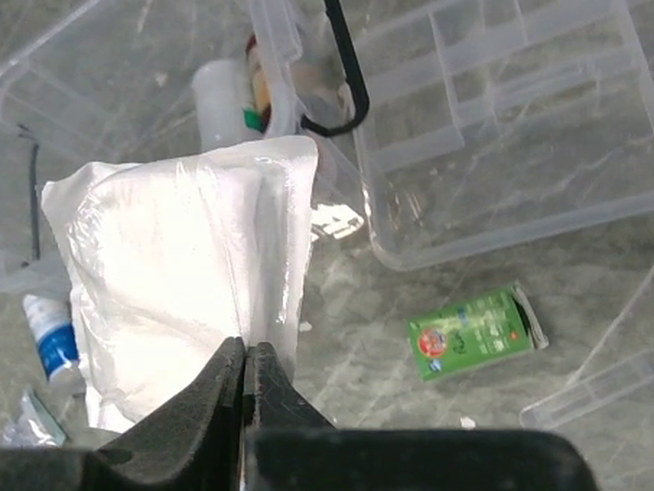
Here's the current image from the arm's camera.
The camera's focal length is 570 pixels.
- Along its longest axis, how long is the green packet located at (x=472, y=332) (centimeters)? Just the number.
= 6.4
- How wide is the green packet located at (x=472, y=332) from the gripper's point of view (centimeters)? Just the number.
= 3.1
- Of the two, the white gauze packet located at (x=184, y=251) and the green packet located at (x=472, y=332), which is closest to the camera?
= white gauze packet
